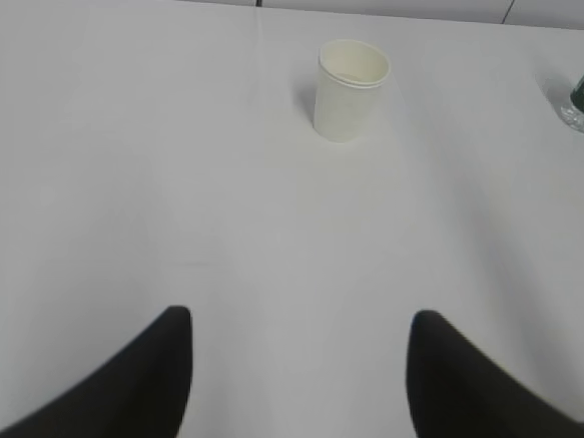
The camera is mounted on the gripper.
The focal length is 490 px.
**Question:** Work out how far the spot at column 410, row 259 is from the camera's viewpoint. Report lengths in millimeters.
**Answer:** 417 millimeters.

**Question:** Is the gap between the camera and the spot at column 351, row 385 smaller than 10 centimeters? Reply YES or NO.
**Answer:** NO.

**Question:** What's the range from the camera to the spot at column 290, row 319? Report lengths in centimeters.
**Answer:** 36.5 centimeters.

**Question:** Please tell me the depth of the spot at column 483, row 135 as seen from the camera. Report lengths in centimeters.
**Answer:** 54.1 centimeters.

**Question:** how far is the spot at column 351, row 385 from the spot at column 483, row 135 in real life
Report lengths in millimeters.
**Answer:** 334 millimeters.

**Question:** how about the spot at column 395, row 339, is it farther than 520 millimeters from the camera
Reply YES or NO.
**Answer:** NO.

